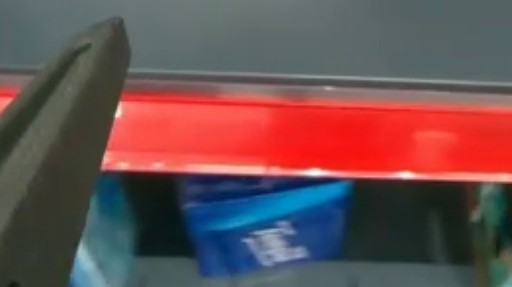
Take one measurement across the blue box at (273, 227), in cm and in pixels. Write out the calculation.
Actual span ≈ 14.9 cm
Edges: (188, 227), (344, 227)
Span in pixels = 344 − 188 = 156 px
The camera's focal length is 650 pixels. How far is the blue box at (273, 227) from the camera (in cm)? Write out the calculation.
Depth = focal length × actual span ÷ span in pixels = 650 × 14.9 ÷ 156 = 62.1 cm
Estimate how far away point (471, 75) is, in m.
0.307
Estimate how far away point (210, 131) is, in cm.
29.6
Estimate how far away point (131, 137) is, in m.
0.296
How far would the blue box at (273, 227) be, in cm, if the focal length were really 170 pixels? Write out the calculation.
Depth = focal length × actual span ÷ span in pixels = 170 × 14.9 ÷ 156 = 16.2 cm
